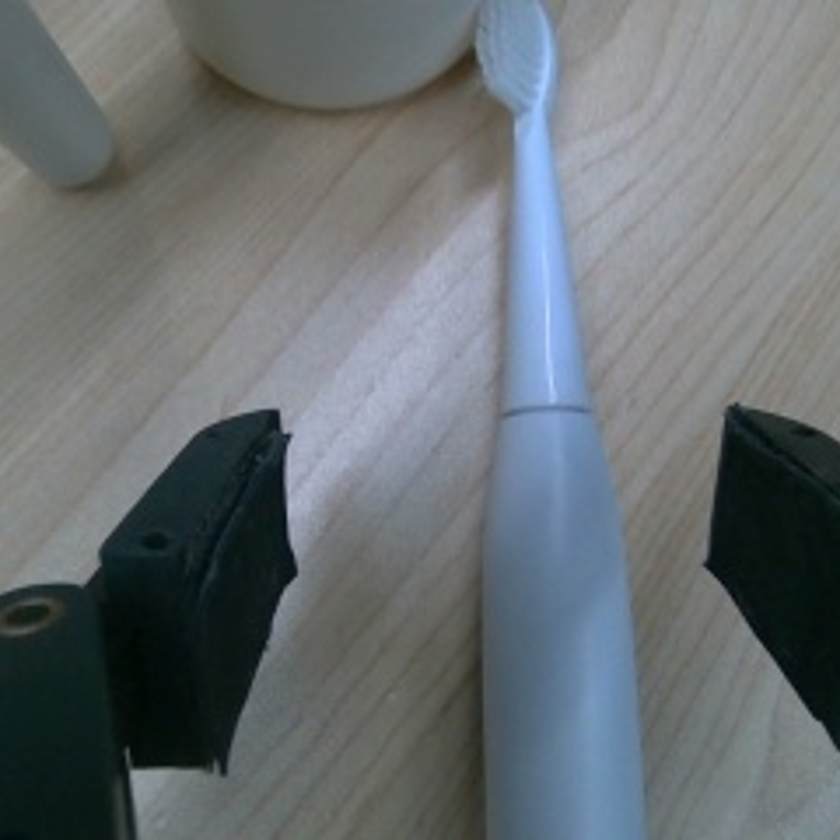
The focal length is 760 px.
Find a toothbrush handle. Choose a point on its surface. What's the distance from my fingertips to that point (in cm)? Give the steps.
Where the fingertips would meet: at (488, 470), depth ≈ 11.4 cm
Toothbrush handle: at (565, 792), depth ≈ 11.3 cm
Ahead = object depth - fingertip depth = 11.3 - 11.4 = -0.1 cm
Right of the fingertips ≈ 1.1 cm
Down from the fingertips ≈ 4.8 cm
Straight-line distance = √(ahead² + right² + down²) = √((-0.1)² + 1.1² + 4.8²) = 4.9 cm
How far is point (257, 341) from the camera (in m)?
0.145
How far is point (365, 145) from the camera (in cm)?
15.2
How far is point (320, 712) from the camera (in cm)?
13.3
